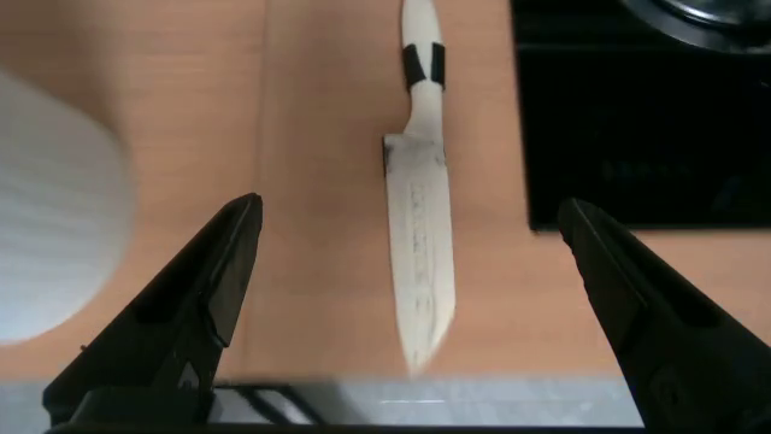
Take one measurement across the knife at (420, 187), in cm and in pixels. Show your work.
Real span ≈ 4.3 cm
Opposite edges: (387, 189), (448, 186)
Apparent span = √((448 - 387)² + (189 - 186)²) = 61 px
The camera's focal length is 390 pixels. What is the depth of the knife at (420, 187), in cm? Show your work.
Depth = focal length · real span / apparent span = 390 · 4.3 / 61 = 27.5 cm
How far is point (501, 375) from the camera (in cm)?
25.5
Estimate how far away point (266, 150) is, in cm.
29.3
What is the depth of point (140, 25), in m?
0.32
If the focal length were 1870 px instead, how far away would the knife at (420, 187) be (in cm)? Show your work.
Depth = focal length · real span / apparent span = 1870 · 4.3 / 61 = 131.8 cm
